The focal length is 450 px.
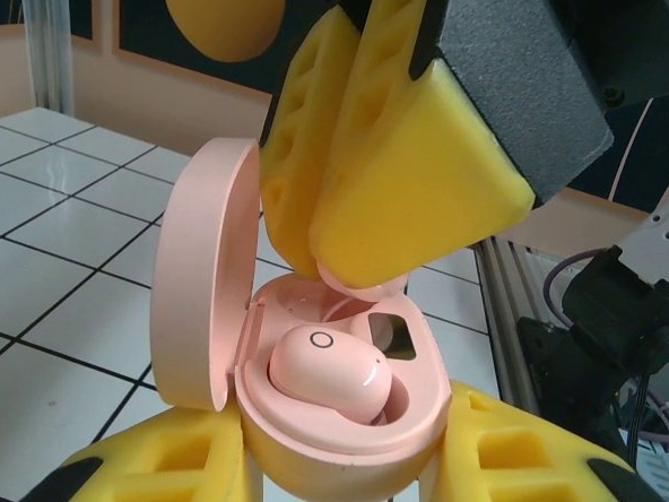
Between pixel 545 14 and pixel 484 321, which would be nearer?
pixel 545 14

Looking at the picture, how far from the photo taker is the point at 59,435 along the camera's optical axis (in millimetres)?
285

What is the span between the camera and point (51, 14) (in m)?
0.638

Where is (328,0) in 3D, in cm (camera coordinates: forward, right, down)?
(12.8, -0.2, -7.2)

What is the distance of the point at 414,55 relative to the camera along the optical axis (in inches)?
2.90

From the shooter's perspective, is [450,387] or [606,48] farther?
[606,48]

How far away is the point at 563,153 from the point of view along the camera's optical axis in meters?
0.086

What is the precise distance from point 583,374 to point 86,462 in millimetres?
443

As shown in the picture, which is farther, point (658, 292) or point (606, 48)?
point (658, 292)

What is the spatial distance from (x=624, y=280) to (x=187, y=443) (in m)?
0.397

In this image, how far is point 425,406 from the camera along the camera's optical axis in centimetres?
7.4

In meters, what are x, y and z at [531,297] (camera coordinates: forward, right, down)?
(0.590, 0.260, 0.062)

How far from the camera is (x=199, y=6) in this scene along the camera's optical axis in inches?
24.51

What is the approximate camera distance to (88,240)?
0.449 meters

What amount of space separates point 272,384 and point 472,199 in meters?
0.047

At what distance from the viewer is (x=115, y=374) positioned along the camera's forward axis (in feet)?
1.093

